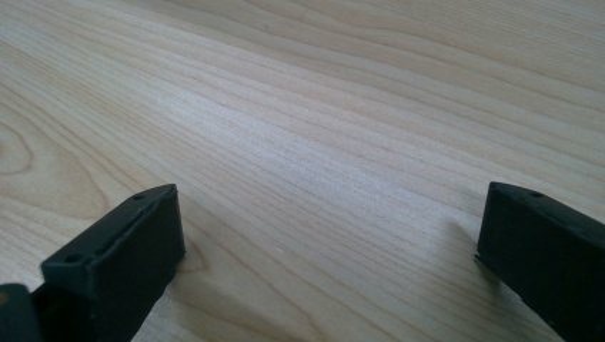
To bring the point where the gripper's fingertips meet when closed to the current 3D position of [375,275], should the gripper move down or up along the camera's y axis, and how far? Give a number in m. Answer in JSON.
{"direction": "down", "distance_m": 0.026}

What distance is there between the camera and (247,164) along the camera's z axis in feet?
0.396

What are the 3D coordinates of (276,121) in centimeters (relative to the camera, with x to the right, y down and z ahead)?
(-1.0, -2.1, 13.0)

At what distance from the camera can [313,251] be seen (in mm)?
106

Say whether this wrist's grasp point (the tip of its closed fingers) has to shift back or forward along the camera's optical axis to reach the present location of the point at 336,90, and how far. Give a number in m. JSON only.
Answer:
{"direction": "forward", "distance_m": 0.025}

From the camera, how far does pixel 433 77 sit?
0.464ft

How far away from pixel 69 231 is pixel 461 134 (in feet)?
0.505

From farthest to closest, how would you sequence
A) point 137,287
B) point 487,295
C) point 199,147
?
point 199,147
point 487,295
point 137,287

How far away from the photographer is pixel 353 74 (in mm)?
142

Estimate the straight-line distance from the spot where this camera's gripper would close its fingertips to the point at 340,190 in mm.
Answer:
7

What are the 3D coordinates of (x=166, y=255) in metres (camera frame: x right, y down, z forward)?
(-0.034, 0.021, 0.078)

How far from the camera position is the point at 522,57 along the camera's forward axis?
14.7 cm

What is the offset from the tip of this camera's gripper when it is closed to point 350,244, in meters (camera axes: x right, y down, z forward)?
(0.008, 0.017, -0.005)

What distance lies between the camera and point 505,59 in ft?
0.482

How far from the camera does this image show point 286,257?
105mm

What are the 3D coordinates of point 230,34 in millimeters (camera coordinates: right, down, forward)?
(-35, -68, 154)

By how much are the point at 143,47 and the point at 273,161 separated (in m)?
0.091

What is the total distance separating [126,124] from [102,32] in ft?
0.206

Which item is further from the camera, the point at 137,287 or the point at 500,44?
the point at 500,44

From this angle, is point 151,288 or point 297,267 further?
point 297,267

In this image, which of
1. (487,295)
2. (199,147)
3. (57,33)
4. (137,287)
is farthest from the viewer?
(57,33)

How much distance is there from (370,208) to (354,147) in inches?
1.03

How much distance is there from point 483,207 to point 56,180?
161 millimetres

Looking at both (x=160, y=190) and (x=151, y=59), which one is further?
(x=151, y=59)

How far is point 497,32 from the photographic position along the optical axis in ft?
0.509

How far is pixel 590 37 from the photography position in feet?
0.503
